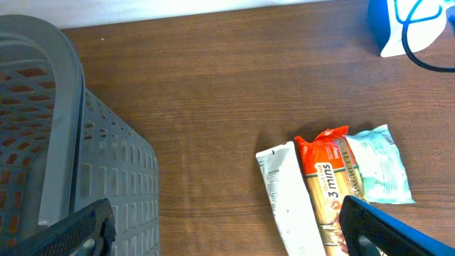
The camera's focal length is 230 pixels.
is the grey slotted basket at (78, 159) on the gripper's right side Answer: no
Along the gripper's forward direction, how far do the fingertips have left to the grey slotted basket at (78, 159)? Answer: 5.3 cm
